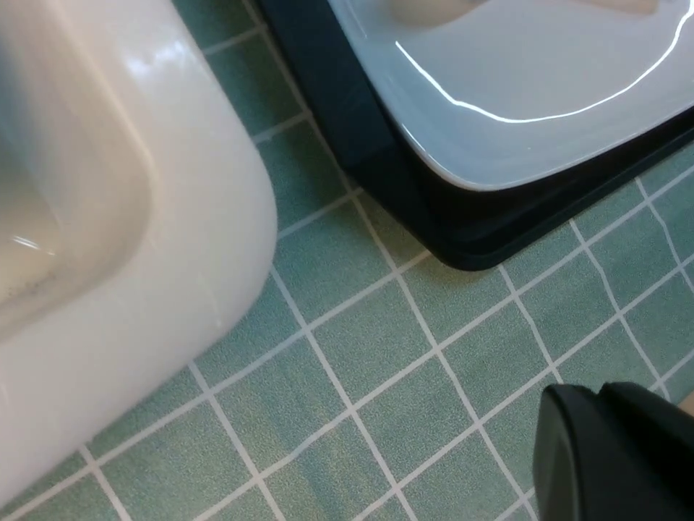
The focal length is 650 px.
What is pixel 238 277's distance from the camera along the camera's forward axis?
121 mm

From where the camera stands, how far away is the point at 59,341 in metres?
0.109

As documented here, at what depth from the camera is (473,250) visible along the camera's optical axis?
288 millimetres

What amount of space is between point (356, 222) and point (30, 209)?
0.129 meters

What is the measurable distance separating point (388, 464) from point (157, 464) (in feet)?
0.317

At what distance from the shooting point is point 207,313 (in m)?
0.118

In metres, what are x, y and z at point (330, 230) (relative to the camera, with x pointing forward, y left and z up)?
(0.282, 0.007, 0.013)

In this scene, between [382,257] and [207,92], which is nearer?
[207,92]

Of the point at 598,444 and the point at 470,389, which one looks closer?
the point at 598,444

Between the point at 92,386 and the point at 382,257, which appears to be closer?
the point at 92,386

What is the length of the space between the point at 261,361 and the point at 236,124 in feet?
0.512

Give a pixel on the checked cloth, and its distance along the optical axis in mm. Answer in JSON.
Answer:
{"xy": [380, 325], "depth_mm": 286}

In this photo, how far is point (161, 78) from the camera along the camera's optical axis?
121mm

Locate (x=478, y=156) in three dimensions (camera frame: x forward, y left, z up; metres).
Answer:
(0.283, -0.057, 0.045)

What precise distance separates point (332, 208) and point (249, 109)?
0.054m

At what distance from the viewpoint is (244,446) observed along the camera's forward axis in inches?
10.26

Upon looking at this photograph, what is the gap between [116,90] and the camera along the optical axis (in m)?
0.118

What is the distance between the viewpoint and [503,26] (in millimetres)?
313
